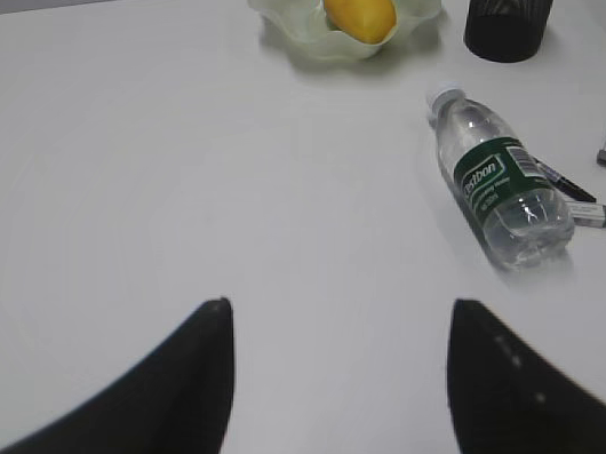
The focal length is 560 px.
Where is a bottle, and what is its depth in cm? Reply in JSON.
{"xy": [524, 217], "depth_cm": 38.1}
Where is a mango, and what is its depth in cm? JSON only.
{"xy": [358, 6], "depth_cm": 56.1}
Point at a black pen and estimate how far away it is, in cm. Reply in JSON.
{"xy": [584, 197], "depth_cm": 44.8}
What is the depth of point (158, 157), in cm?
49.5
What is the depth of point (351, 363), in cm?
36.7
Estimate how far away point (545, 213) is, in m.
0.382
